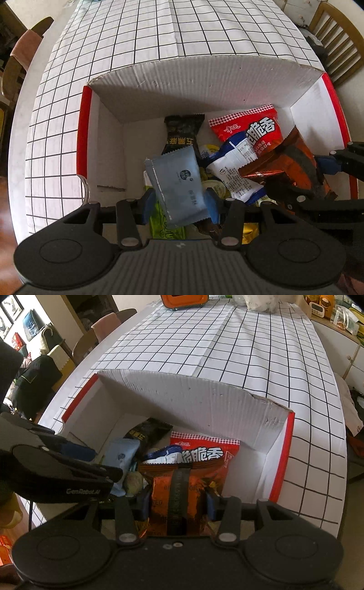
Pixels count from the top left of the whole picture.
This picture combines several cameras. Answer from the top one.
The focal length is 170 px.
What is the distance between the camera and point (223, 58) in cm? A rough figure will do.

14

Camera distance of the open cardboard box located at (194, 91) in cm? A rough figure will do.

19

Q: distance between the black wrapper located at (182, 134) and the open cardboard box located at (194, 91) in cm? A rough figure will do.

5

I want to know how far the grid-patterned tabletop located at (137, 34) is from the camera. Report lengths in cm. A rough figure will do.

30

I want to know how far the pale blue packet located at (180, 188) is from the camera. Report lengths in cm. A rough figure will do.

18

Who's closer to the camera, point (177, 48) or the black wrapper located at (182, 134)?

black wrapper located at (182, 134)

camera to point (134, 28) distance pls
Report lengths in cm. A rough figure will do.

30

